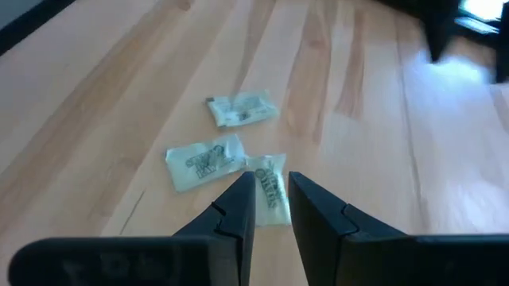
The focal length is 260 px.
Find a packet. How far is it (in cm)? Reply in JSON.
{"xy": [203, 161], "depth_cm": 19.9}
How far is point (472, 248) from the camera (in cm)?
3.5
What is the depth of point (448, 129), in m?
0.298
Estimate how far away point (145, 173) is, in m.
0.185
